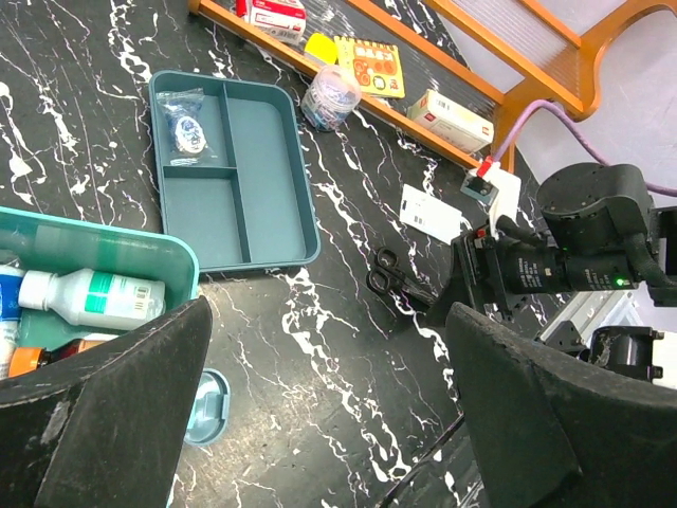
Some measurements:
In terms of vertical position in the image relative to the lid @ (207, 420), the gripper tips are further up.
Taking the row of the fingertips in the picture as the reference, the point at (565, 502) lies below it.
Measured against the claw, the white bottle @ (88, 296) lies left.
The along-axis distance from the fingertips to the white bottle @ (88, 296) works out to 10 centimetres.
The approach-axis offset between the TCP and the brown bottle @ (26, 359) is 5 centimetres.
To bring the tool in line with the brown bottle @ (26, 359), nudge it left.
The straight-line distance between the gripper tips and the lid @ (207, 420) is 17 centimetres.
